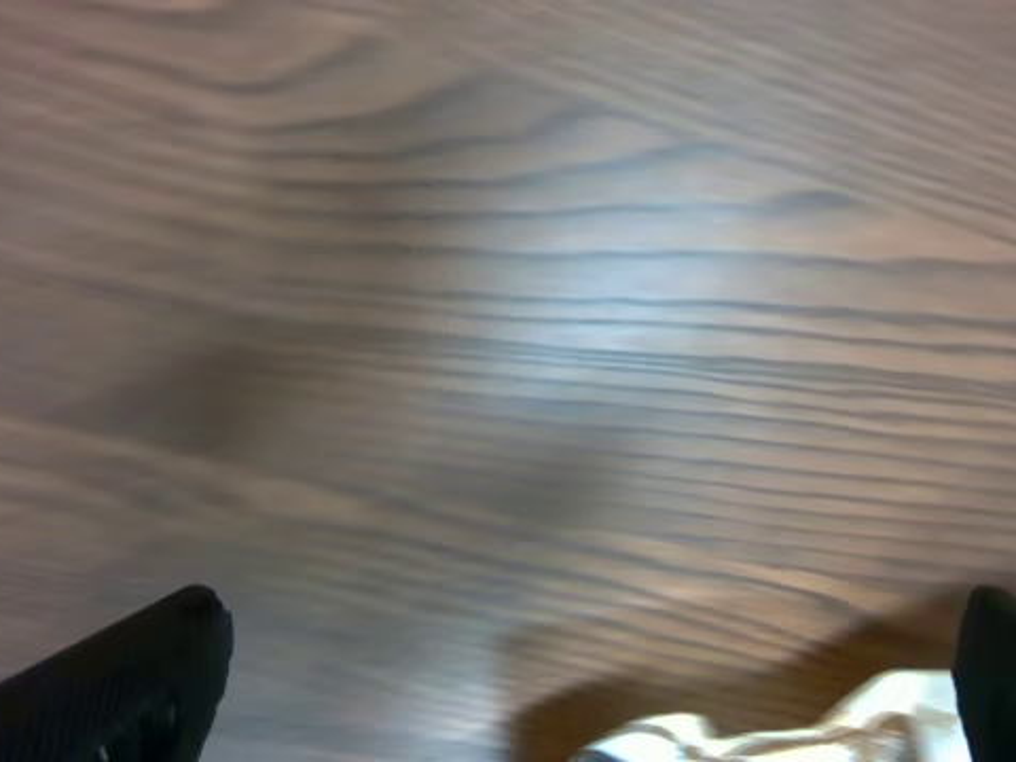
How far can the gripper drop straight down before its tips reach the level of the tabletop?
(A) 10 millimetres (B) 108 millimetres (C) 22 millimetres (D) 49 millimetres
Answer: B
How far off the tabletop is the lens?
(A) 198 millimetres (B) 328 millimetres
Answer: A
